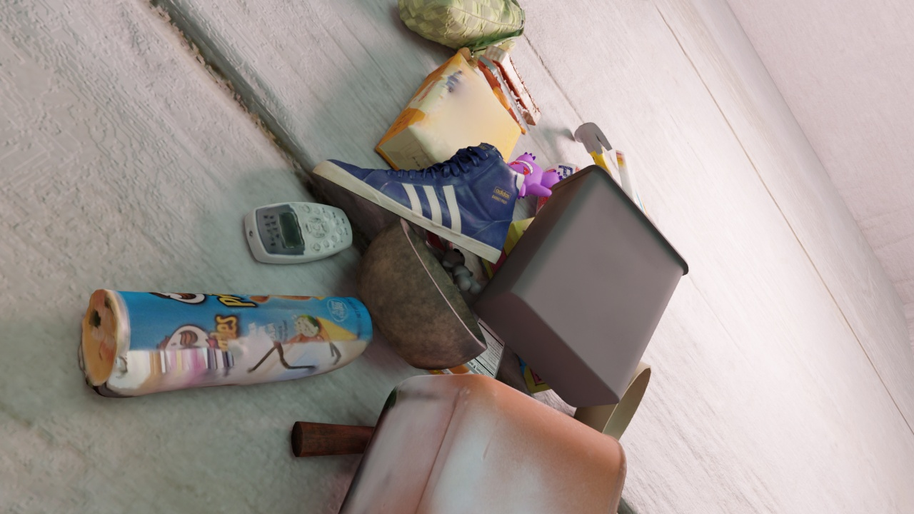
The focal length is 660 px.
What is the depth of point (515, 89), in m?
0.929
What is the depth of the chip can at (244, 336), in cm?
54.8
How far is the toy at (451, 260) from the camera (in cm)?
78.4
